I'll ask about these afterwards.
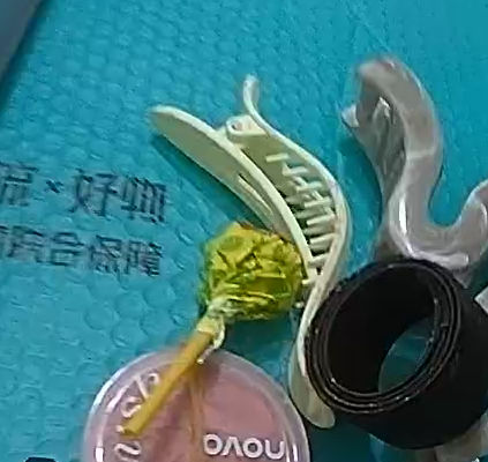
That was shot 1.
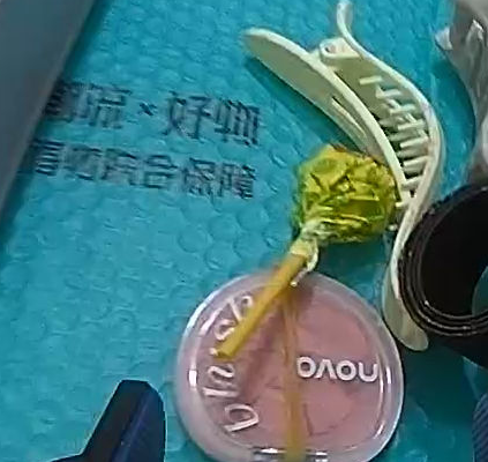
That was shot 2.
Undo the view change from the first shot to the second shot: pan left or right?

Right

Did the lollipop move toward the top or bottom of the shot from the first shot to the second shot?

Top

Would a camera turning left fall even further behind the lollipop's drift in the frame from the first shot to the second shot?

Yes

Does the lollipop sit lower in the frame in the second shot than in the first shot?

No

